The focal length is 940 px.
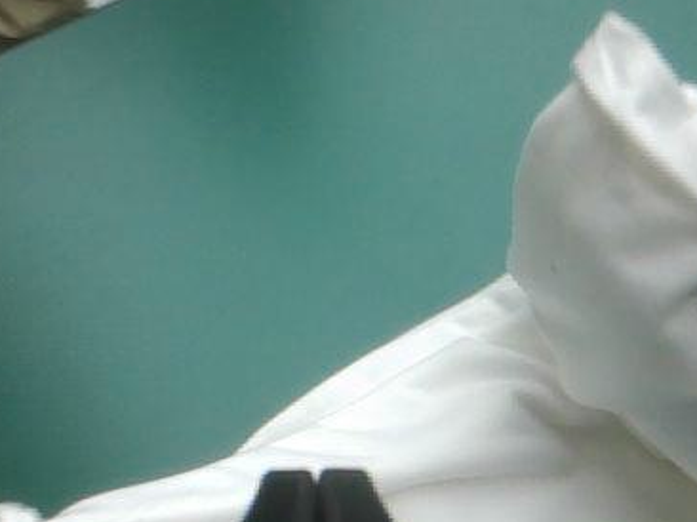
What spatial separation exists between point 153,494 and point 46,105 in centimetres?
24.5

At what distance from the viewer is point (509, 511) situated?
1.368ft

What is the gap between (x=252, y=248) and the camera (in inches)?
19.34

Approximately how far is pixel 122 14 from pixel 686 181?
406 mm

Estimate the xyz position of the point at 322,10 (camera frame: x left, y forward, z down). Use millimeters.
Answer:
(16, 575, -151)

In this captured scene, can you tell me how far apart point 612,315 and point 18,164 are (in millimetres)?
351

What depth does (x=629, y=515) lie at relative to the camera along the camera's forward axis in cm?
41.7

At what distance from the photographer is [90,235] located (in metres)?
0.495

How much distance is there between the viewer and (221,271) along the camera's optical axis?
484 mm

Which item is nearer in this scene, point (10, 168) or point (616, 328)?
point (616, 328)

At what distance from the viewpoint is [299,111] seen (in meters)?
0.536

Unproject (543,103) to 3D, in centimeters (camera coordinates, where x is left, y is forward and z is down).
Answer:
(-11.0, 53.9, -8.8)

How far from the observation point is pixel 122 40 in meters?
0.563

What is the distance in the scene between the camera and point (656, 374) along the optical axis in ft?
0.966

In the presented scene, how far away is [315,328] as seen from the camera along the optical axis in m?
0.468

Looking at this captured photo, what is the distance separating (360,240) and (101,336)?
14.1cm

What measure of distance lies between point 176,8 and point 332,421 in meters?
0.287

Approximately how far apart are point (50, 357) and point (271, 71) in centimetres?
20.9

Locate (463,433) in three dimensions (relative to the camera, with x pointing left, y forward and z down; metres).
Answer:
(-0.052, 0.429, 0.079)

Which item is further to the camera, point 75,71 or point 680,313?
point 75,71
